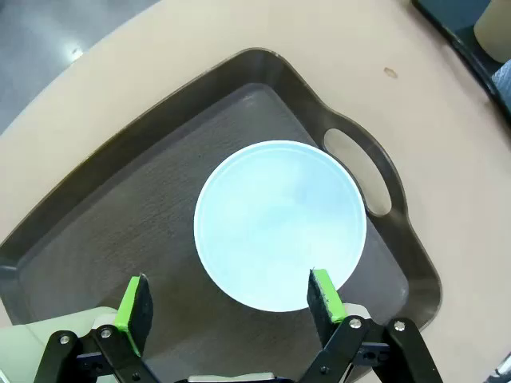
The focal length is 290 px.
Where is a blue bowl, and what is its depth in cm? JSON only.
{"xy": [263, 237], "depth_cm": 19.2}
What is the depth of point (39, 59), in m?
1.198
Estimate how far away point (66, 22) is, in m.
1.214
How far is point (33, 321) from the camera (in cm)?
23.7
